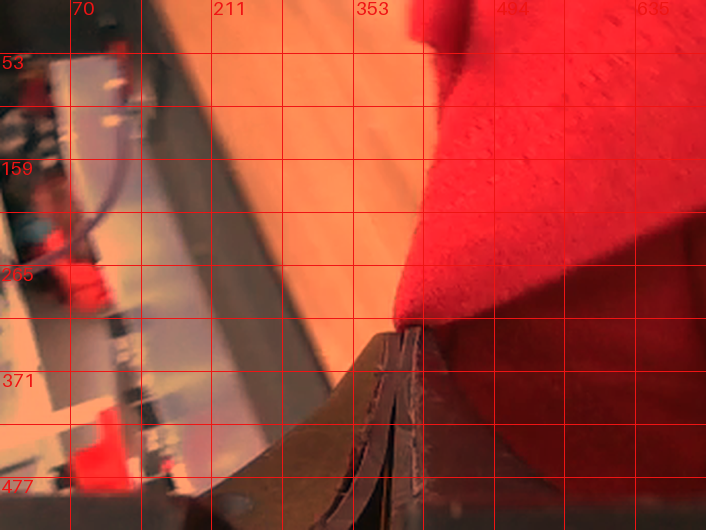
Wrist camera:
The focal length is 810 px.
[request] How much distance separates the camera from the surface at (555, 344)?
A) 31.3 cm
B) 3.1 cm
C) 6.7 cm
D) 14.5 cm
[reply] D)
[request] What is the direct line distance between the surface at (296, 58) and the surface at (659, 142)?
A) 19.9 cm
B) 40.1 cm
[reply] A)
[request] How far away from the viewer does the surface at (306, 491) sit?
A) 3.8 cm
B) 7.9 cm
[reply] B)
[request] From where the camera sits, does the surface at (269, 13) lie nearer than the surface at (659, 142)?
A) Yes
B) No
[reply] B)
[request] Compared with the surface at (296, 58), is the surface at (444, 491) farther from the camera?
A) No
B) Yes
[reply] A)
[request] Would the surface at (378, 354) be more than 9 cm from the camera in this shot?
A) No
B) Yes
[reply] B)
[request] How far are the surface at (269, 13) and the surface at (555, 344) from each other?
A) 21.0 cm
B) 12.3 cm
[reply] A)
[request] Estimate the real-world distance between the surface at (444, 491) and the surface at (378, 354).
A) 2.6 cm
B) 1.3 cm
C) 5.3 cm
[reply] C)
